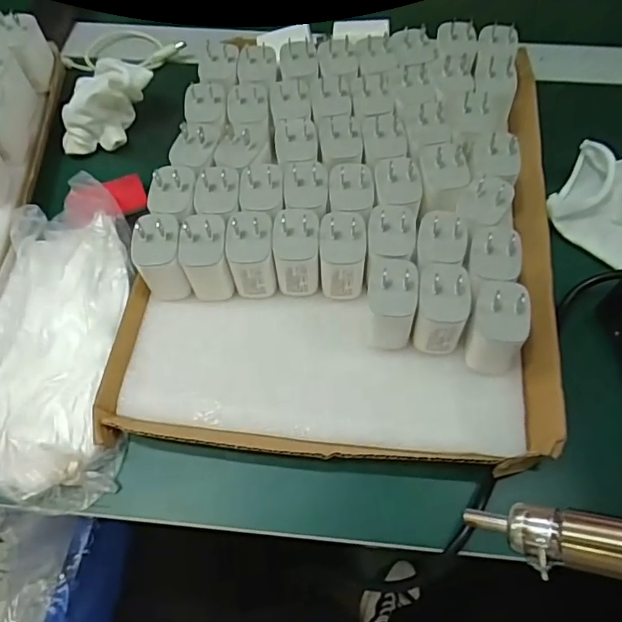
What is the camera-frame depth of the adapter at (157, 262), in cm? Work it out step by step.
Edge pixels: (150, 213), (166, 301)
Physical size across the view ≈ 5.9 cm
Size in the image = √((166 − 150)² + (301 − 213)²) = 89 px
Focal length ≈ 530 px
Distance from the camera = focal length × physical size / size in the image = 530 × 5.9 / 89 = 35.1 cm
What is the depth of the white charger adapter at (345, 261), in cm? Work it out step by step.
Edge pixels: (342, 212), (342, 300)
Physical size across the view ≈ 5.7 cm
Size in the image = 300 − 212 = 88 px
Distance from the camera = focal length × physical size / size in the image = 530 × 5.7 / 88 = 34.3 cm
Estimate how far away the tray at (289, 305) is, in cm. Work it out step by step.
Edge pixels: (94, 402), (565, 402)
Physical size across the view ≈ 32.5 cm
Size in the image = 565 − 94 = 471 px
Distance from the camera = focal length × physical size / size in the image = 530 × 32.5 / 471 = 36.6 cm
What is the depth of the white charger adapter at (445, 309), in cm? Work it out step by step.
Edge pixels: (448, 264), (438, 355)
Physical size across the view ≈ 5.7 cm
Size in the image = √((448 − 438)² + (355 − 264)²) = 92 px
Distance from the camera = focal length × physical size / size in the image = 530 × 5.7 / 92 = 32.8 cm
